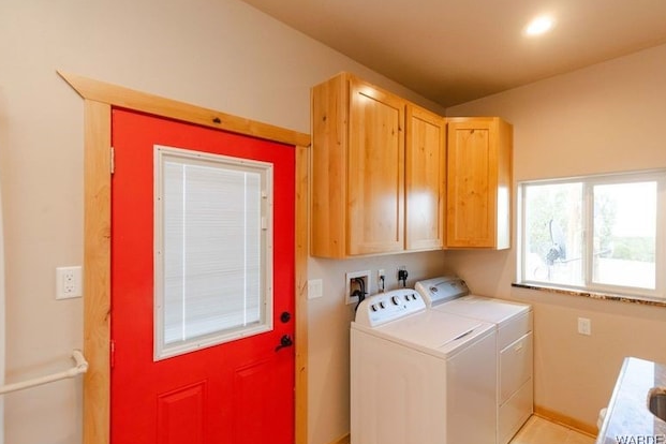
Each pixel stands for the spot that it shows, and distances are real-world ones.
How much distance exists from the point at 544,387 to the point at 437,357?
158 centimetres

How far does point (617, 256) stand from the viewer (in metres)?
2.27

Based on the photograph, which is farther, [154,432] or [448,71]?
[448,71]

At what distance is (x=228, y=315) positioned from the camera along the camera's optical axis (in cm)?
157

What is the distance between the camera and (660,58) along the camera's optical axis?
203 centimetres

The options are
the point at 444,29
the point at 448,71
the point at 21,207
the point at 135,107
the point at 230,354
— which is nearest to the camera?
the point at 21,207

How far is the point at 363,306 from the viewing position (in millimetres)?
2012

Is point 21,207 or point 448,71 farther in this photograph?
point 448,71

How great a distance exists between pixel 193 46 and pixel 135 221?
2.83ft

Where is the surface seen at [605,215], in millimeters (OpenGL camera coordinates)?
(2032, 52, -2322)

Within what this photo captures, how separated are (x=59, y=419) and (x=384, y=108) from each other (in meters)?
2.12

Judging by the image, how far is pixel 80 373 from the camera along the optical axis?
3.63ft

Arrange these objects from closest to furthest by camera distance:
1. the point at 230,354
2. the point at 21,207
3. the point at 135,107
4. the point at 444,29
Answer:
the point at 21,207, the point at 135,107, the point at 230,354, the point at 444,29

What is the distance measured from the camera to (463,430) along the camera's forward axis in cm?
169

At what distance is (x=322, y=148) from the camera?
1855 millimetres

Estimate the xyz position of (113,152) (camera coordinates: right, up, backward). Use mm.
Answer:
(-888, 279, -1240)

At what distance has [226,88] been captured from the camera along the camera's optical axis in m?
1.57

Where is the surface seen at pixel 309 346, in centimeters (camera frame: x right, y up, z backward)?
(-15, -77, -190)

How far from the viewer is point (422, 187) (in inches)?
87.4

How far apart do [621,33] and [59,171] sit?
3025 mm

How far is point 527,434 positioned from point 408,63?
286 cm

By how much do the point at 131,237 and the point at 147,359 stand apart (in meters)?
0.53

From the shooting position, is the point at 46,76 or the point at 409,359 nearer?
the point at 46,76
